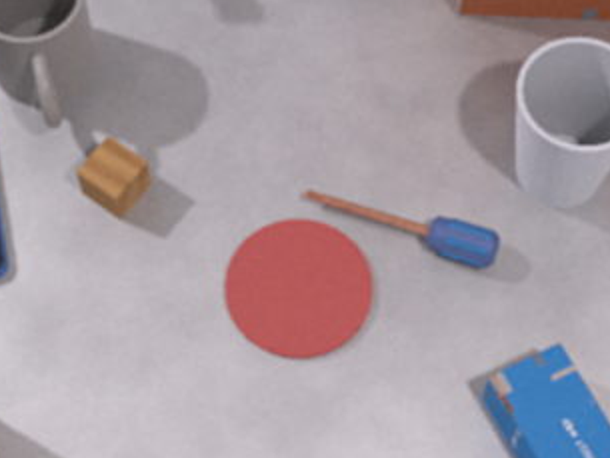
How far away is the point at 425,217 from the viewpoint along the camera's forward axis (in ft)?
3.27

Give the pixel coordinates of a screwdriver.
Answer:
(439, 233)

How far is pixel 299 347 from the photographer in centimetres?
95.7

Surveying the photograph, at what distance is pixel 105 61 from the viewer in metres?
1.04

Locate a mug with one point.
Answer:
(31, 9)

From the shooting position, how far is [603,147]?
0.91 meters

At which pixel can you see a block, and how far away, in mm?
(115, 177), 972 mm
